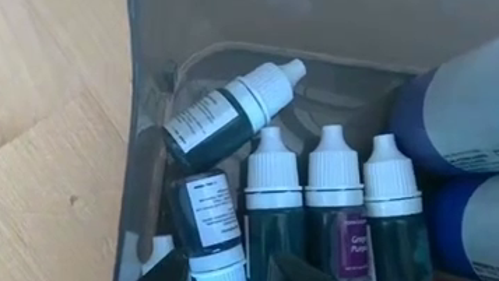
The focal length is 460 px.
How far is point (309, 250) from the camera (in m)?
0.14
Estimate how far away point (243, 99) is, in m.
0.13
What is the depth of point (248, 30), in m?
0.15
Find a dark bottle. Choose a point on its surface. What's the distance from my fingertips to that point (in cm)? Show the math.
Where the fingertips would meet: at (232, 278), depth ≈ 10.9 cm
Dark bottle: at (399, 228), depth ≈ 13.3 cm
Ahead = object depth - fingertip depth = 13.3 - 10.9 = 2.4 cm
Right of the fingertips ≈ 5.1 cm
Down from the fingertips ≈ -1.0 cm
Total distance = √(ahead² + right² + down²) = √(2.4² + 5.1² + (-1.0)²) = 5.7 cm
